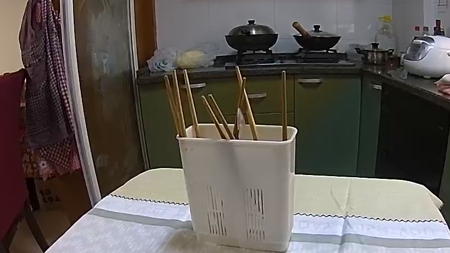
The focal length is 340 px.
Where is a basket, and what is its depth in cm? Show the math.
Pixel: (239, 182)
Endpoints: (186, 184), (293, 189)
Size in the image = sqrt((293 - 186)^2 + (189 - 184)^2) = 107 px
Physical size: about 13.8 cm
Depth = focal length * physical size / size in the image = 340 * 13.8 / 107 = 43.9 cm
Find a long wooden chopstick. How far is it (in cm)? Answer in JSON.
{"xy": [197, 128], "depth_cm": 44.2}
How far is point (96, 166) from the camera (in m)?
1.229
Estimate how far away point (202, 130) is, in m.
0.447
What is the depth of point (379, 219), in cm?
50.2
